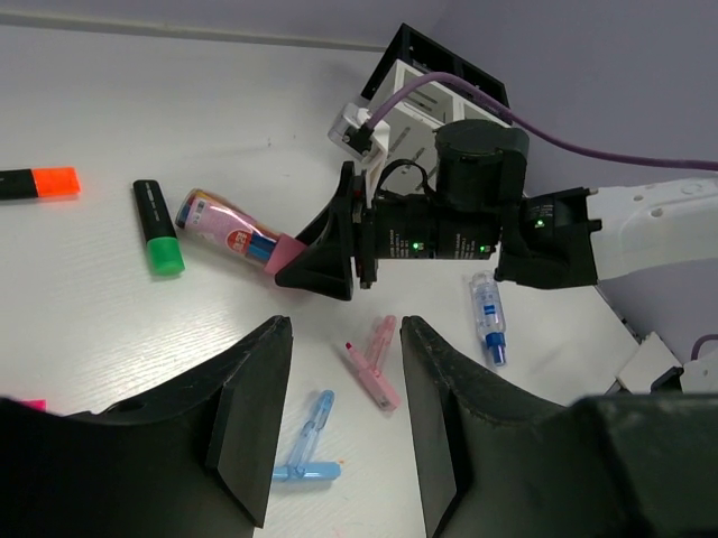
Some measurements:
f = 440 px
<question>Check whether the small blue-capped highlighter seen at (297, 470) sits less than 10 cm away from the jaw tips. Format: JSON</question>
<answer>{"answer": false}</answer>
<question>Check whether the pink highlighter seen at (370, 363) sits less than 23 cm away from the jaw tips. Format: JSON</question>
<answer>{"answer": false}</answer>
